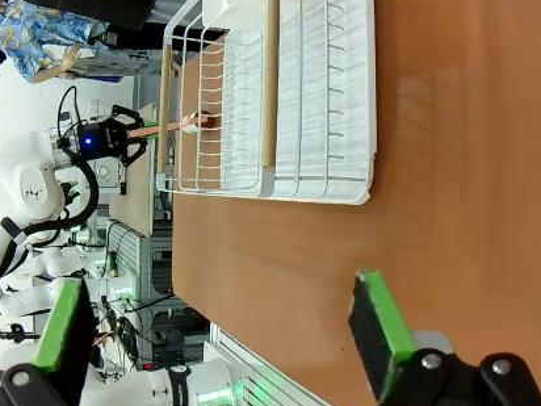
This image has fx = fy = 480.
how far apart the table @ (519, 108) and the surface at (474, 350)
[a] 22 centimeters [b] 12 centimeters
a
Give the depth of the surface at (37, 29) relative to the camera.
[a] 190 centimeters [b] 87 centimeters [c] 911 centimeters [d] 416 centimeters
a
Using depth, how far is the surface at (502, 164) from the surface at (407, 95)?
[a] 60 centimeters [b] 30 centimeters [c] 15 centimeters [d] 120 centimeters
c
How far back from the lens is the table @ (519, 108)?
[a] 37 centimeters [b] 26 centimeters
a
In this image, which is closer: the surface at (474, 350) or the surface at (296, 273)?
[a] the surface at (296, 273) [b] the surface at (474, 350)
b
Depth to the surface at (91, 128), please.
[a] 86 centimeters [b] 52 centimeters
a
